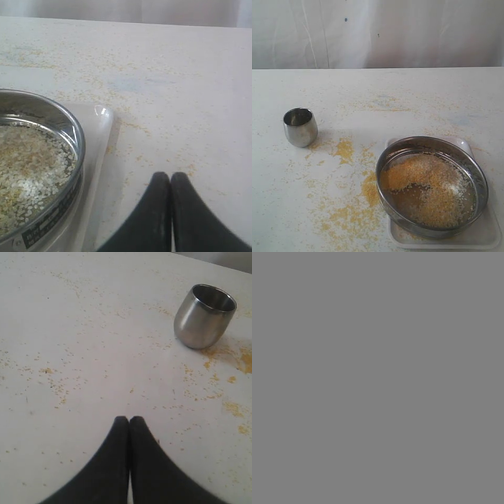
> Along the approach axis only, how far from the fingertips to the sieve at pixel (8, 166)?
17.7 cm
> need to line the fingers up with the sieve at pixel (8, 166), which way, left or right?
Left
